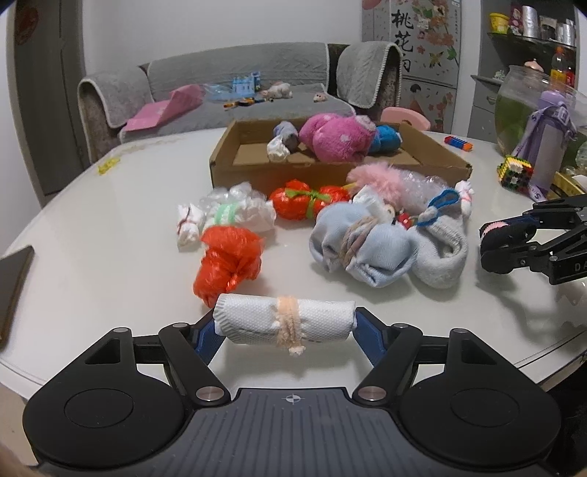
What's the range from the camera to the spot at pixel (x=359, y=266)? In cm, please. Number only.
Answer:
19
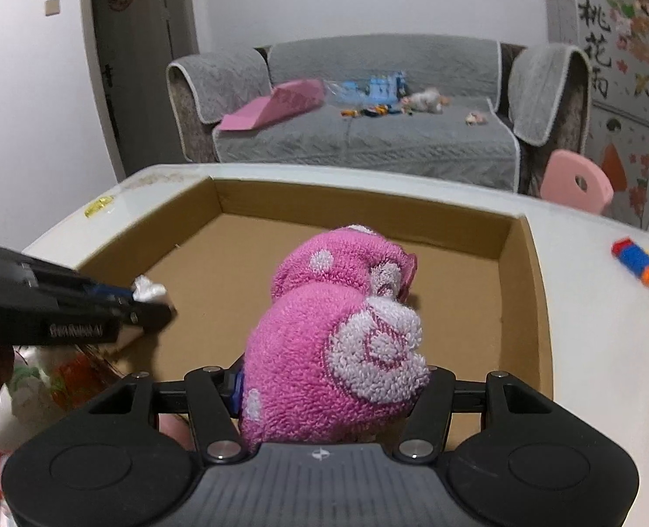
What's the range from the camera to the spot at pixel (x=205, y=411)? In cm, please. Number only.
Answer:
7
